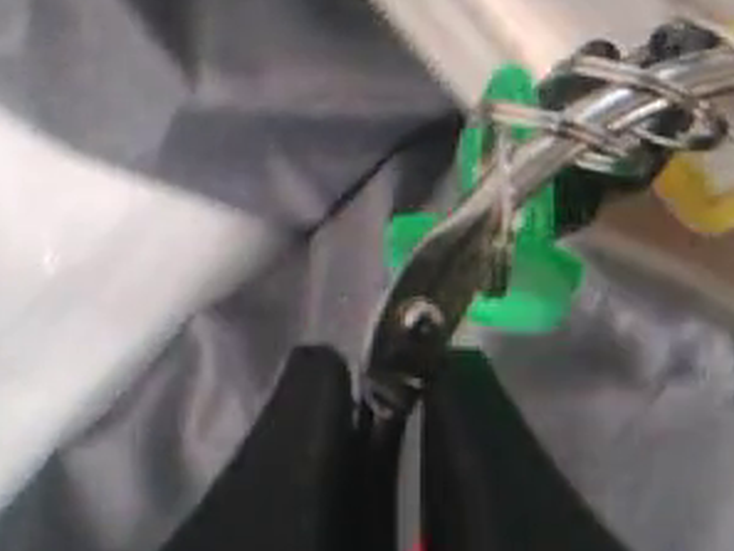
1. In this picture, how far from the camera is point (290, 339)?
roughly 0.271 meters
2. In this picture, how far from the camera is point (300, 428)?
roughly 0.099 meters
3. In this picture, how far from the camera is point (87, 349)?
roughly 0.293 meters
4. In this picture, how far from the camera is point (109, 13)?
roughly 0.235 meters
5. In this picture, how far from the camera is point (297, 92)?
roughly 0.245 meters
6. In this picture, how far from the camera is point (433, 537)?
roughly 0.085 meters
